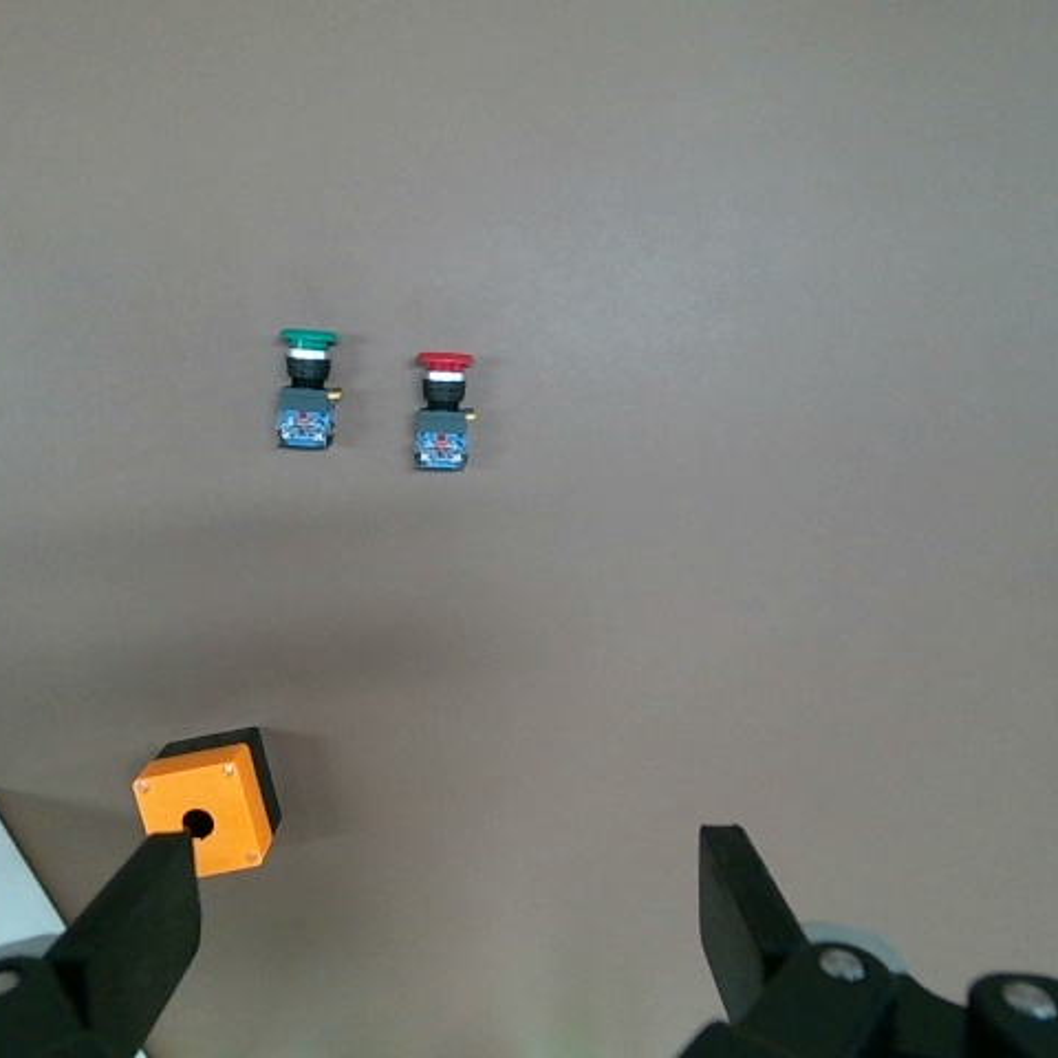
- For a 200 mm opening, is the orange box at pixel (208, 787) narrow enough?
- yep
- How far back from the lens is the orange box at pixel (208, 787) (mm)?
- 575 mm
